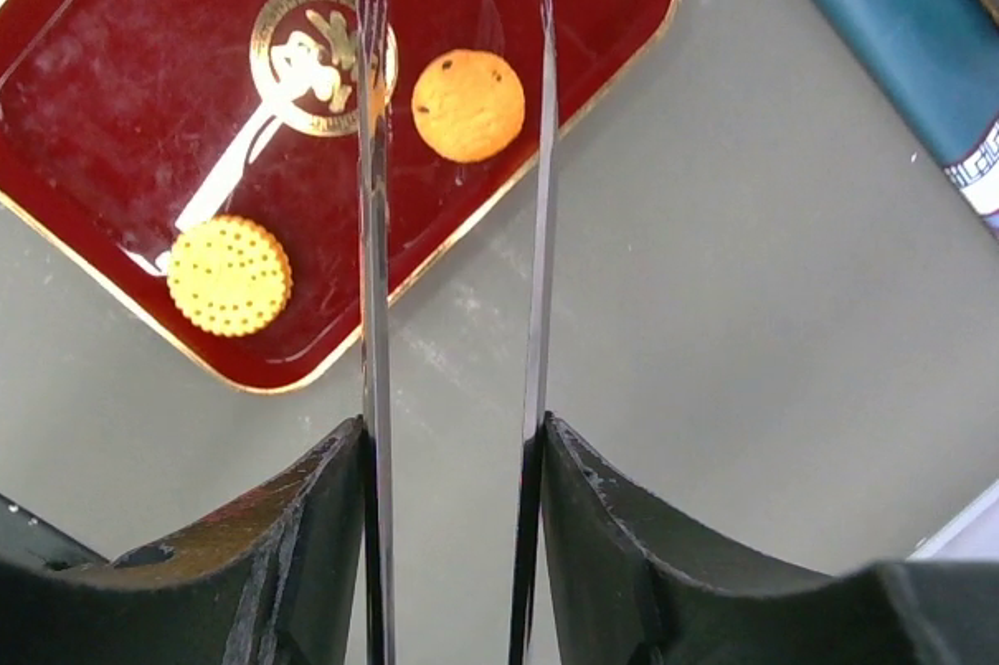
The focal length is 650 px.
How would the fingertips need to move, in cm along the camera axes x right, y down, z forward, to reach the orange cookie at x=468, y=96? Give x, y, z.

(0.3, -11.6, 9.9)

